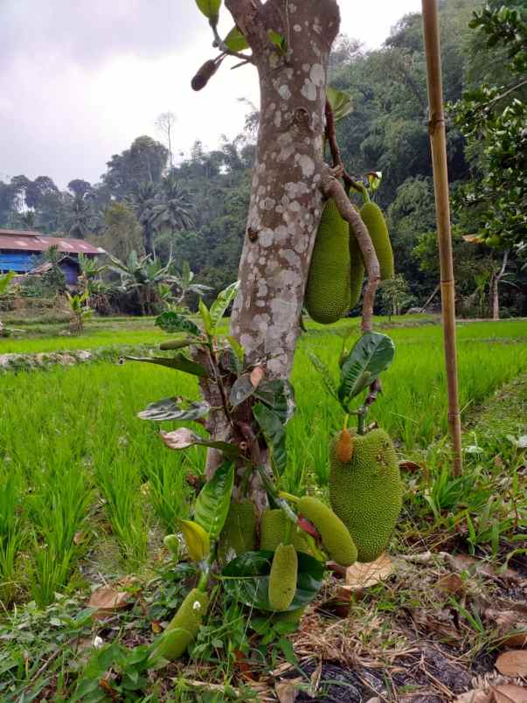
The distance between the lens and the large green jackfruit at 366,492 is 4.8 feet.
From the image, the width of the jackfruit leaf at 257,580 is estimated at 0.5 feet.
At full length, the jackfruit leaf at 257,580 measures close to 0.8 feet.
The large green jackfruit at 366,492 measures 0.6 feet across.
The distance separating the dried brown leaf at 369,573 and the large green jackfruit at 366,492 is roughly 1.9 feet.
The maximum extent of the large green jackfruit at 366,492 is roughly 1.0 feet.
